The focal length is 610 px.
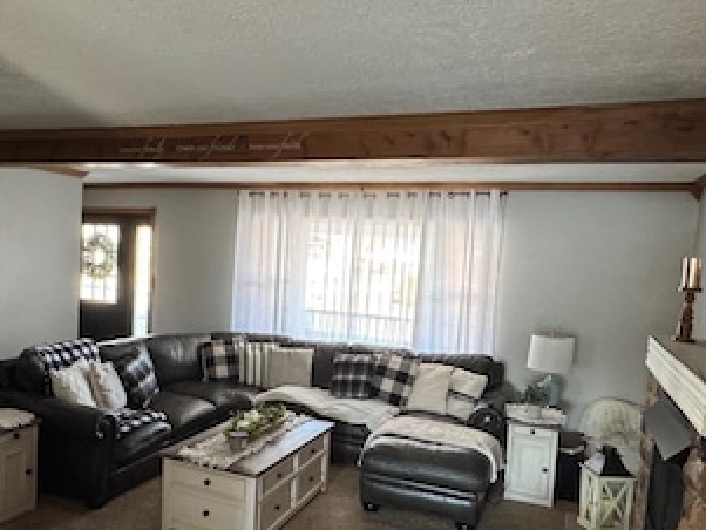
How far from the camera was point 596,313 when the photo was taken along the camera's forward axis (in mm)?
5094

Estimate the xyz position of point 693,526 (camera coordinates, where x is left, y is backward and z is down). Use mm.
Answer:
(-1134, -2152, 896)

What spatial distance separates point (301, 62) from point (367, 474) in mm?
2633

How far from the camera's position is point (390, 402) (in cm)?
504

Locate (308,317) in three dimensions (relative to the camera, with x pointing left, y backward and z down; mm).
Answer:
(471, -5855, 527)

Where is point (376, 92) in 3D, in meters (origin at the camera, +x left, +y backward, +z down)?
(-0.08, -2.58, -0.70)

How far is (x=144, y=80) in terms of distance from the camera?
243 cm

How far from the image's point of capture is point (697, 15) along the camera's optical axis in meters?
1.78

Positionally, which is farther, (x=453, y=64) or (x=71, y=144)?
(x=71, y=144)

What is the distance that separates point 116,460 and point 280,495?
1059 mm

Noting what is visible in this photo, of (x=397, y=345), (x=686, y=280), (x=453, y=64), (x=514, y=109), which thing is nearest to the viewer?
(x=453, y=64)

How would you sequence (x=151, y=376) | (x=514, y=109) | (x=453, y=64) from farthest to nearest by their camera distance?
(x=151, y=376) → (x=514, y=109) → (x=453, y=64)

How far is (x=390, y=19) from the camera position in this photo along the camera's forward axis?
181cm

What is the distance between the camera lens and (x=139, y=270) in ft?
21.6

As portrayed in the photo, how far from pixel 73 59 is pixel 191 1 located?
77 cm

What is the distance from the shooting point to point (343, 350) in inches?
214

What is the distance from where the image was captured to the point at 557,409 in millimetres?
4772

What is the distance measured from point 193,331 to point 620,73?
4.88 meters

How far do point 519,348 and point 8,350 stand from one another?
14.5 feet

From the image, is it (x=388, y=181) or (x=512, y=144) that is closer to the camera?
(x=512, y=144)

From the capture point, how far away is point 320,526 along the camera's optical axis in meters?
3.56

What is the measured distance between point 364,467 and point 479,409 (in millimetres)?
1209

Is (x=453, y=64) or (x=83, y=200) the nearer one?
(x=453, y=64)
